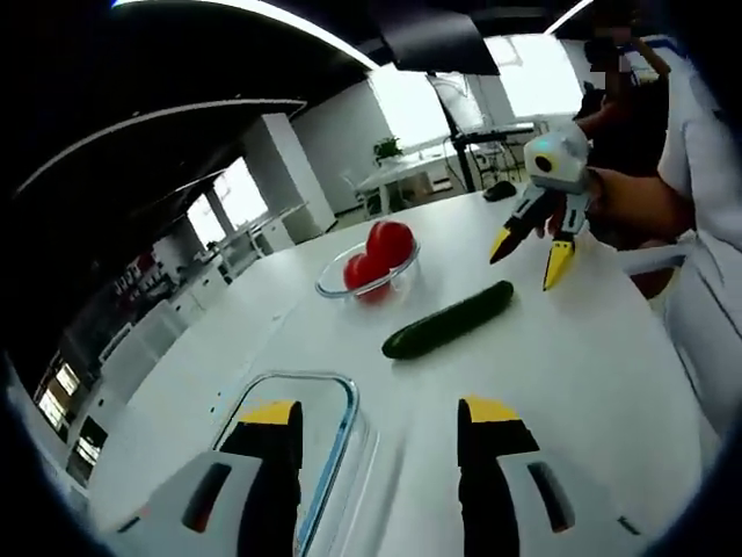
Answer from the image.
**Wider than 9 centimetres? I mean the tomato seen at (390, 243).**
No

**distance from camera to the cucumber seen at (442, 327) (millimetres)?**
Its depth is about 245 millimetres.

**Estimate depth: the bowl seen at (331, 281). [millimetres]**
It's roughly 383 millimetres from the lens.

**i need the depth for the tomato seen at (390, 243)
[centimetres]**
Around 32.1 centimetres.

